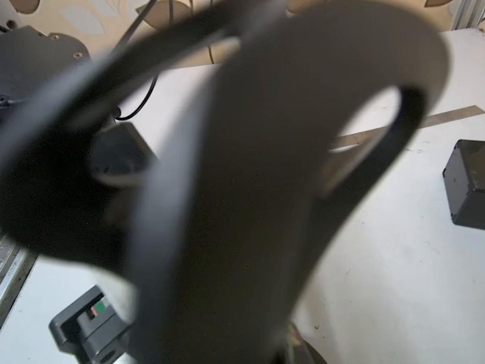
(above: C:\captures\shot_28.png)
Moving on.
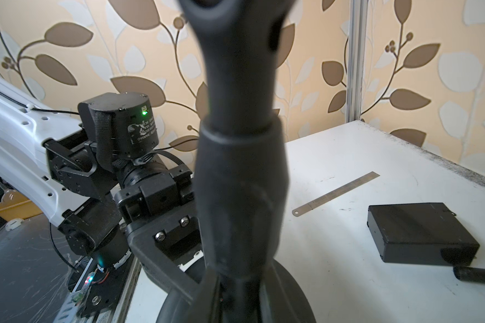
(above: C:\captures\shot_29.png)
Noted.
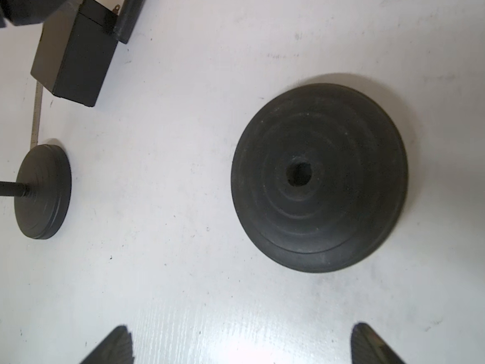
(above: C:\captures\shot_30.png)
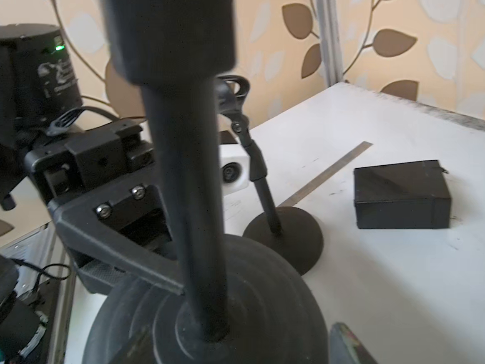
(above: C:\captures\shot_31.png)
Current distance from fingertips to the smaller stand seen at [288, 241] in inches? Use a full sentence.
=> The separation between the fingertips and the smaller stand seen at [288, 241] measures 11.4 inches.
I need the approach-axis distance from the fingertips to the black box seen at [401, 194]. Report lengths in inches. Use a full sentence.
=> The approach-axis offset between the TCP and the black box seen at [401, 194] is 9.1 inches.
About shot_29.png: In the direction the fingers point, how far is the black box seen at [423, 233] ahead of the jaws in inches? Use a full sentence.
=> Along the tool axis, the black box seen at [423, 233] sits beyond the tool tip by 4.9 inches.
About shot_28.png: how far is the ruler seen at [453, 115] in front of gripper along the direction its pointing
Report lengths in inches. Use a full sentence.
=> The forward distance from the fingertips along the gripper's axis to the ruler seen at [453, 115] is 12.2 inches.
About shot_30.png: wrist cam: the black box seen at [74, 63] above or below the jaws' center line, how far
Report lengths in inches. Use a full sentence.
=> The up/down offset of the black box seen at [74, 63] from the tool axis, in the gripper's own frame, is 2.4 inches up.
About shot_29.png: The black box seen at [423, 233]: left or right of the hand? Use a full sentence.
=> To grasp the black box seen at [423, 233], the jaws have to slide right.
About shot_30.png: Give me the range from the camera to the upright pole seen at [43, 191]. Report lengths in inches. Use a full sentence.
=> The upright pole seen at [43, 191] is at a depth of 13.4 inches.
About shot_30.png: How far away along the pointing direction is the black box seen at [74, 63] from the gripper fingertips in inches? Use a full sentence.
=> The fingertips would come level with the black box seen at [74, 63] after a forward move of 9.9 inches.
